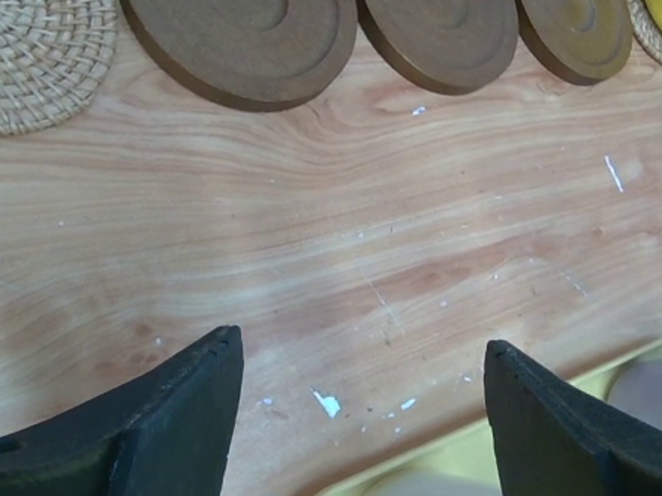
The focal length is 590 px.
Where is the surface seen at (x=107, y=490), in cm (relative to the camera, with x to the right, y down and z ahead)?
(-2.8, 3.0, 7.3)

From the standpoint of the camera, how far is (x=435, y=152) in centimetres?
31.1

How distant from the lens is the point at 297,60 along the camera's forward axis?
271mm

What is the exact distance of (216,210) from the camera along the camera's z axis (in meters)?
0.25

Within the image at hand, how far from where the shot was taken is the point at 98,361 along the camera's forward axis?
0.716 feet

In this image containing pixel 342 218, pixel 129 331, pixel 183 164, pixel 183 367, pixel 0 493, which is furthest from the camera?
pixel 342 218

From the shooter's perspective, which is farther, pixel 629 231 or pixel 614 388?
pixel 629 231

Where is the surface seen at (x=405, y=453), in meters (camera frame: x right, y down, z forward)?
(0.033, 0.092, 0.256)

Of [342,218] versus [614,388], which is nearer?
[342,218]

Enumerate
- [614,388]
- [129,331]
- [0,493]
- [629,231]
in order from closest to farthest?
[0,493] → [129,331] → [614,388] → [629,231]

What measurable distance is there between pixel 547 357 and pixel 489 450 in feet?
0.22

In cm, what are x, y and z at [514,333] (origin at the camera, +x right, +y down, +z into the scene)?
(10.0, 4.6, 31.1)

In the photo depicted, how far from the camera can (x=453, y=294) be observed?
29.8 cm

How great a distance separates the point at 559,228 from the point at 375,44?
0.498ft

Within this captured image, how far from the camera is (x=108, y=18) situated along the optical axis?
24.0 cm

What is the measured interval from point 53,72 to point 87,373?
11.4 cm

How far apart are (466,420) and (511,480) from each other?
178 millimetres

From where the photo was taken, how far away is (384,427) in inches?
10.42

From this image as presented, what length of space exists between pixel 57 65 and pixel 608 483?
9.17 inches

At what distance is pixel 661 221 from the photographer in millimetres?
391

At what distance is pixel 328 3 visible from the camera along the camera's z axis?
0.29m

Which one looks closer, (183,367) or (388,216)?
(183,367)

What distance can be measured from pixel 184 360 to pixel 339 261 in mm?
158
